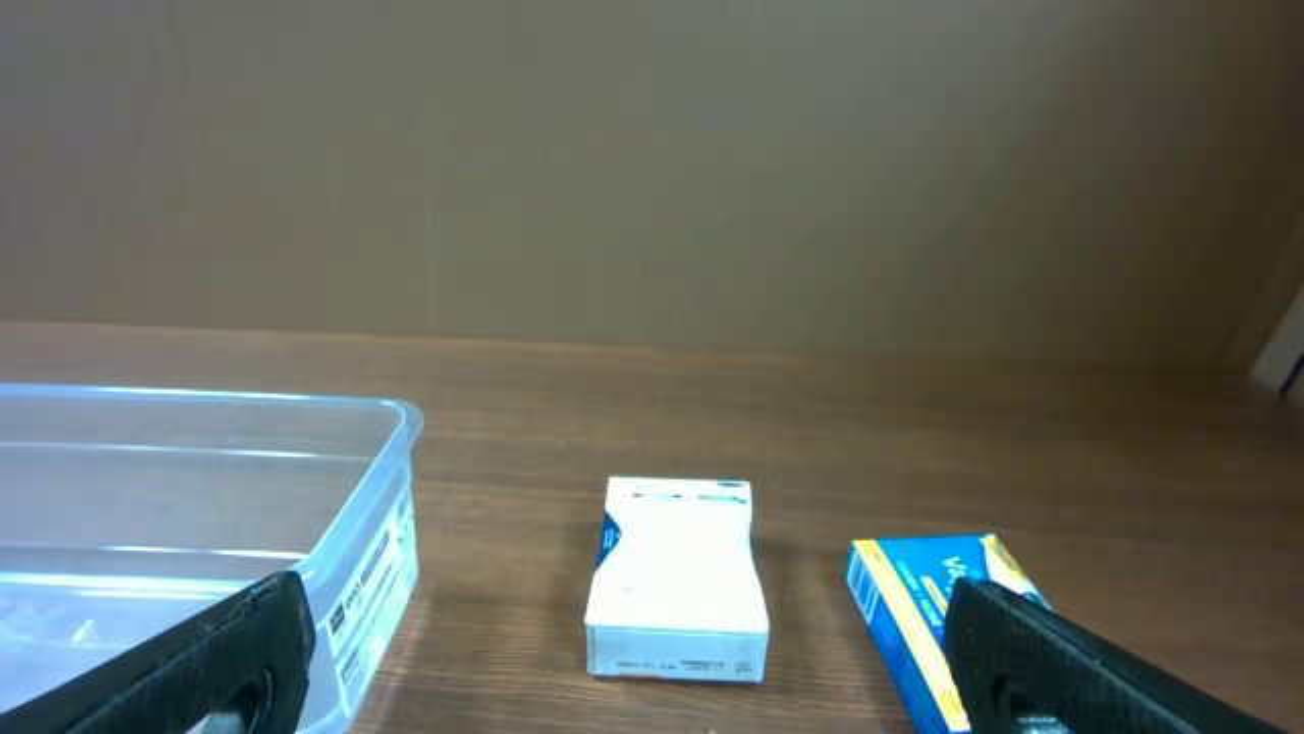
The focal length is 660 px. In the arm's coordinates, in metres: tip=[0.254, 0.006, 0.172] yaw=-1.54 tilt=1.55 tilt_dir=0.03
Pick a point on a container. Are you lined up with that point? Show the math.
Container: pixel (184, 490)
Spot straight below the gripper: below the image
Error right in the image ≈ -0.243 m
Error up in the image ≈ 0.215 m
Image right, in the arm's axes = (cos(yaw), sin(yaw)) = (cos(-1.54), sin(-1.54)) = (0.031, -1.000)
Image up, in the arm's axes = (-sin(yaw), cos(yaw)) = (1.000, 0.031)
Move = error right × image right + error up × image up = -0.243 × (0.031, -1.000) + 0.215 × (1.000, 0.031) = (0.207, 0.250) m
Target = tip + move = (0.254, 0.006) + (0.207, 0.250) = (0.461, 0.256) m
Distance to move = √(0.207² + 0.250²) = 0.325 m
Lined up (within 0.02 m)? 0.325 ≥ 0.02, so no
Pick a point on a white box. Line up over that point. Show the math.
White box: pixel (677, 622)
Spot straight below the gripper: below the image
Error right in the image ≈ 0.018 m
Error up in the image ≈ 0.138 m
Image right, in the arm's axes = (cos(yaw), sin(yaw)) = (cos(-1.54), sin(-1.54)) = (0.031, -1.000)
Image up, in the arm's axes = (-sin(yaw), cos(yaw)) = (1.000, 0.031)
Move = error right × image right + error up × image up = 0.018 × (0.031, -1.000) + 0.138 × (1.000, 0.031) = (0.139, -0.014) m
Target = tip + move = (0.254, 0.006) + (0.139, -0.014) = (0.393, -0.008) m
Distance to move = √(0.139² + (-0.014)²) = 0.140 m
Already lined up (within 0.02 m)? 0.140 ≥ 0.02, so no
